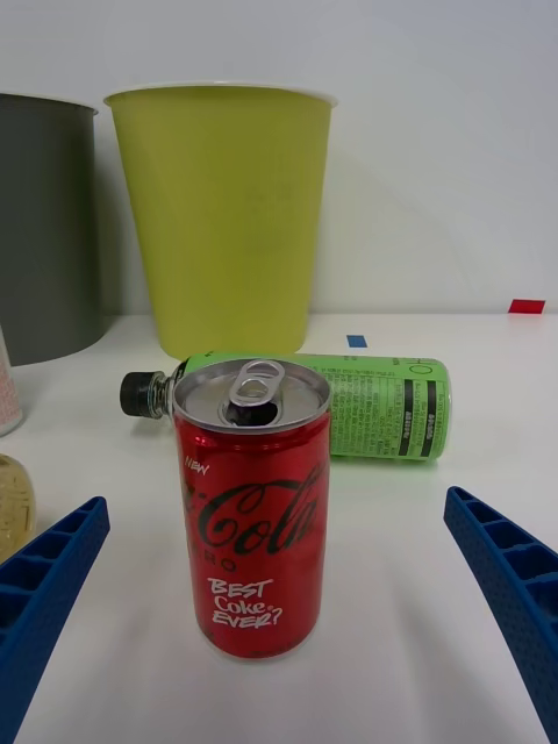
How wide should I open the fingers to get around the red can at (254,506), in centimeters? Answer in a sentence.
The true width of the red can at (254,506) is 4.9 centimeters.
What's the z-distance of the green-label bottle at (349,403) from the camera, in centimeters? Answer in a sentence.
The distance between the lens and the green-label bottle at (349,403) is 26.5 centimeters.
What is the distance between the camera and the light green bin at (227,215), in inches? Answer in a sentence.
The light green bin at (227,215) lies at roughly 14.5 inches from the camera.
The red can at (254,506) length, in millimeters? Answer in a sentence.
Measured along its longest side, the red can at (254,506) is about 109 millimeters.
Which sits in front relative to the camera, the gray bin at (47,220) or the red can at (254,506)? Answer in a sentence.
Between the gray bin at (47,220) and the red can at (254,506), the one more in the foreground is the red can.
